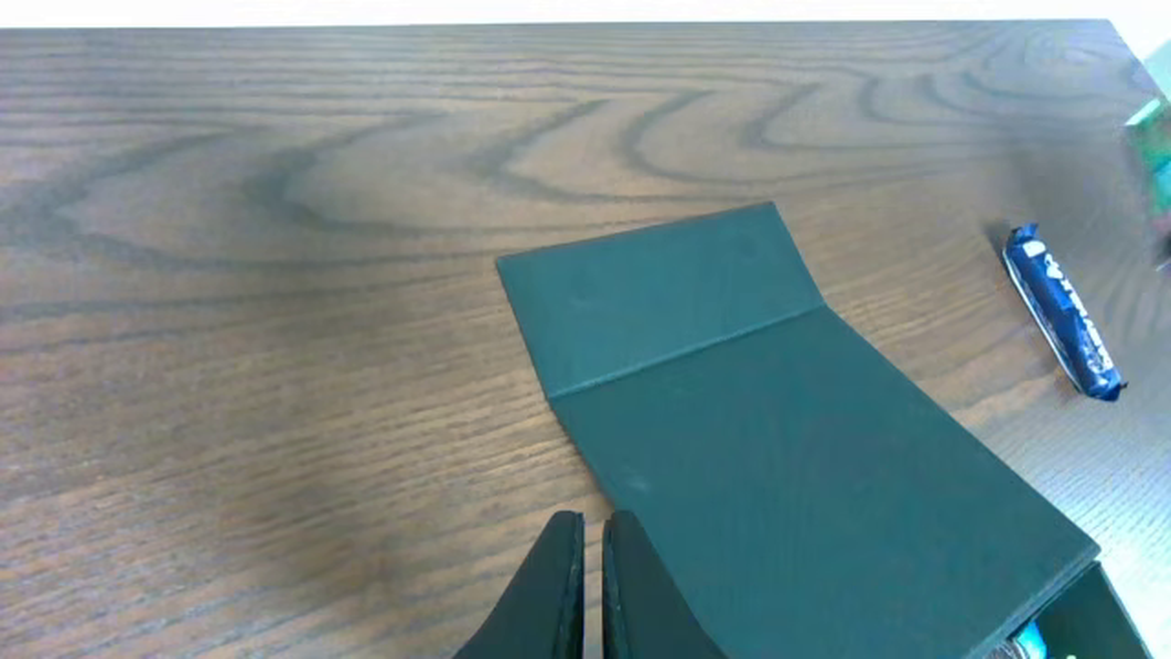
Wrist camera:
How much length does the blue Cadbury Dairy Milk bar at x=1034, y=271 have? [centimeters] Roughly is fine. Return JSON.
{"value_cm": 15}
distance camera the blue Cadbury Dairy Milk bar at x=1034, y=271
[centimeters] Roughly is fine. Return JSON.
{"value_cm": 45}
